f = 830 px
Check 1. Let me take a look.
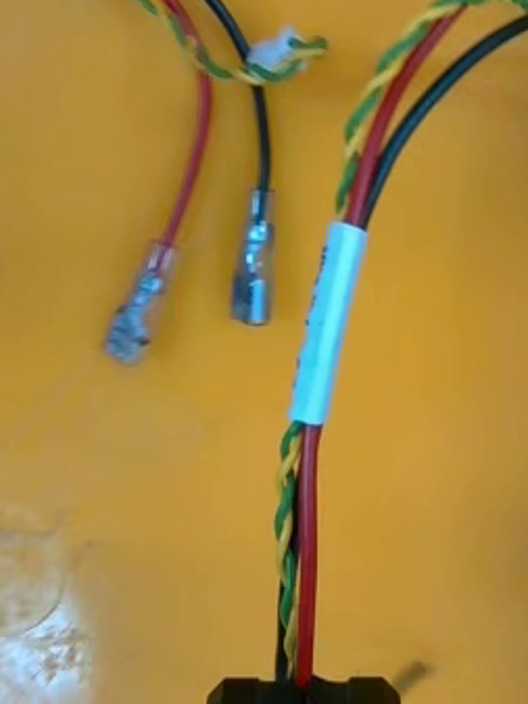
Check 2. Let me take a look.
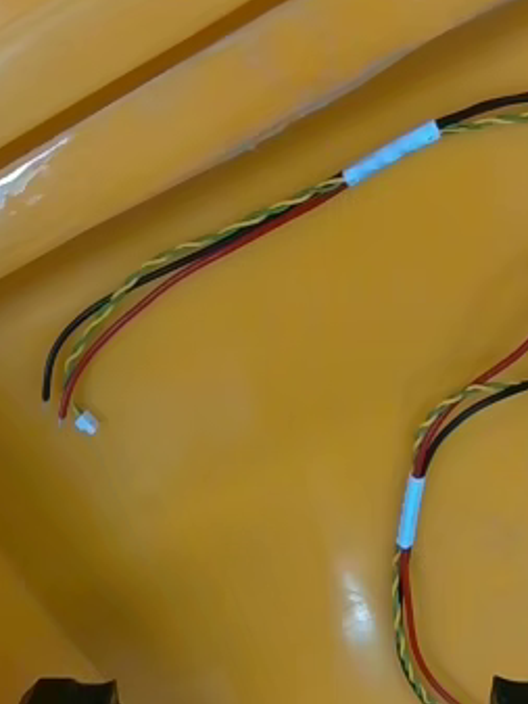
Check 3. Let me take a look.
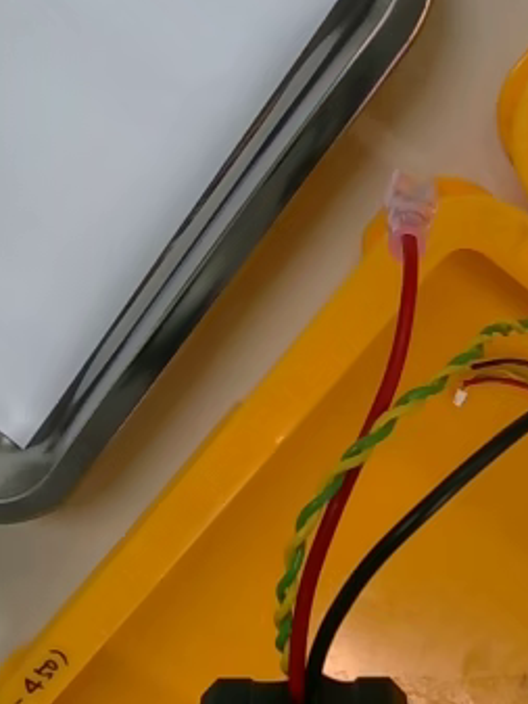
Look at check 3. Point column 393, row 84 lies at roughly 258 millimeters from the camera.
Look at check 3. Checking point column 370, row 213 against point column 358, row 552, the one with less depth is point column 370, row 213.
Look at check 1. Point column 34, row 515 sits 160 millimeters from the camera.
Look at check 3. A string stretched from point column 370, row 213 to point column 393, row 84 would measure 43 millimeters.
